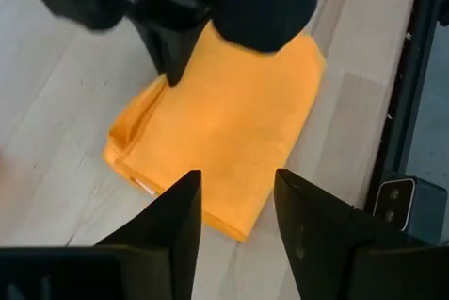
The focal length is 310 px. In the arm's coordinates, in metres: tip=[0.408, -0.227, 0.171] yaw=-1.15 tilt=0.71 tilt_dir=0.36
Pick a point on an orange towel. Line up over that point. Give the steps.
Orange towel: at (216, 125)
Where the gripper would land: (210, 222)
Gap right in the picture ≈ 0.005 m
Gap up in the picture ≈ 0.088 m
Picture right, in the arm's axes = (cos(yaw), sin(yaw)) = (cos(-1.15), sin(-1.15)) = (0.408, -0.913)
Picture up, in the arm's axes = (-sin(yaw), cos(yaw)) = (0.913, 0.408)
Move = gap right × picture right + gap up × picture up = 0.005 × (0.408, -0.913) + 0.088 × (0.913, 0.408) = (0.082, 0.031) m
Goal = tip + move = (0.408, -0.227) + (0.082, 0.031) = (0.490, -0.196) m
Length of the move = √(0.082² + 0.031²) = 0.088 m
Already lined up (within 0.02 m)? 0.088 ≥ 0.02, so no
